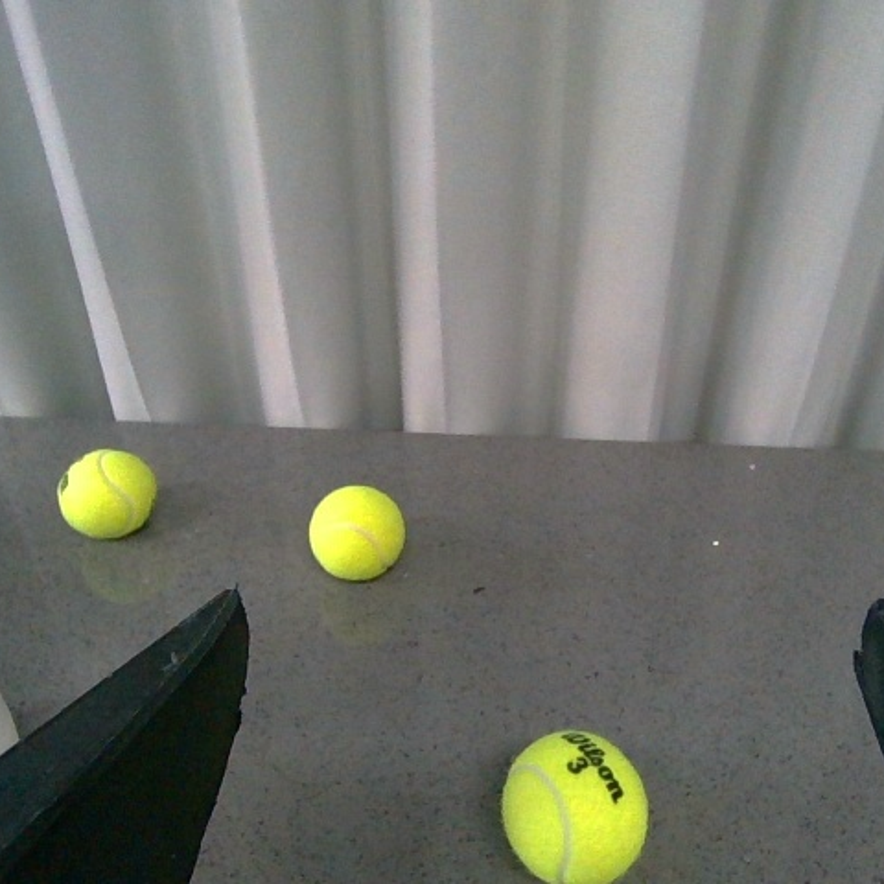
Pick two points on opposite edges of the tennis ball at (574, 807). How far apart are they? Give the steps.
Actual size ~ 6.5 cm
Edge pixels: (503, 807), (647, 807)
Size in pixels = 647 - 503 = 144 px
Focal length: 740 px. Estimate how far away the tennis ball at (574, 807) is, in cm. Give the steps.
Distance = focal length * actual size / size in pixels = 740 * 6.5 / 144 = 33.4 cm
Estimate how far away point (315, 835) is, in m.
0.36
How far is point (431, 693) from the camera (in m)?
0.44
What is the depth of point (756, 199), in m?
0.63
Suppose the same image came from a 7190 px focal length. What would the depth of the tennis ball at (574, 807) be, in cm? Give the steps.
Distance = focal length * actual size / size in pixels = 7190 * 6.5 / 144 = 324.5 cm
